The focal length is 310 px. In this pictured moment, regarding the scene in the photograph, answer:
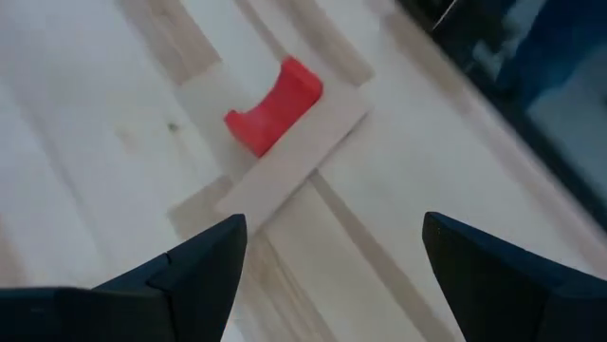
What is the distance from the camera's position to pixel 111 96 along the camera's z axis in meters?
0.221

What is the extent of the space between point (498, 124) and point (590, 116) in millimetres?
70

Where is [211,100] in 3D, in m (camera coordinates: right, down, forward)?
(-0.069, -0.054, 0.222)

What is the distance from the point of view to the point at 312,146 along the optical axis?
0.217 meters

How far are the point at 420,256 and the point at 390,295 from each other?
3.3 cm

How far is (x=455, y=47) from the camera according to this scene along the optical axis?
0.768 ft

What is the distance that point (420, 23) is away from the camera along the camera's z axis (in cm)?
23.6

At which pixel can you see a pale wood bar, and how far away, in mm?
(295, 156), 215 mm

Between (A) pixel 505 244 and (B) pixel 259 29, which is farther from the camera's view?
(B) pixel 259 29

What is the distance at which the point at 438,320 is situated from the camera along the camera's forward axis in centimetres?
19.4

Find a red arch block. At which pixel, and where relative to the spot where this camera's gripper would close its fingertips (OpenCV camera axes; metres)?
(275,107), offset (-0.031, -0.064, 0.097)

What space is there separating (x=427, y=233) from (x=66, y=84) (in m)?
0.260

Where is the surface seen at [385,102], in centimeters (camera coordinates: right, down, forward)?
(5.8, -5.3, 22.7)

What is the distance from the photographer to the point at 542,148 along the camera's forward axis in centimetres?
22.2

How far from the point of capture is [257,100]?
224 millimetres

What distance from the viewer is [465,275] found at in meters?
0.083

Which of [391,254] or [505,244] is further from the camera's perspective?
[391,254]

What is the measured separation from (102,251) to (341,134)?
0.176 m

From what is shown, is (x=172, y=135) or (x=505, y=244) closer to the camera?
(x=505, y=244)
